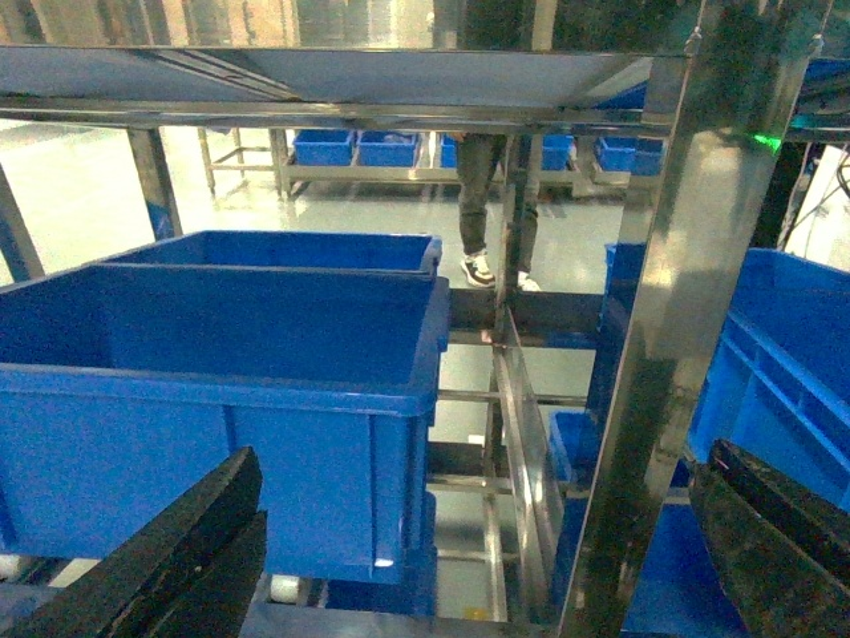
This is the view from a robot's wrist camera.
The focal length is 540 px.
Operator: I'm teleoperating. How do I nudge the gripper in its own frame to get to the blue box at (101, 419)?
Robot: Left: 24.2 cm; down: 17.3 cm; forward: 21.9 cm
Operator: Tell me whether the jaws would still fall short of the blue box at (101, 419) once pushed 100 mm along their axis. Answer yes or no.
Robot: Yes
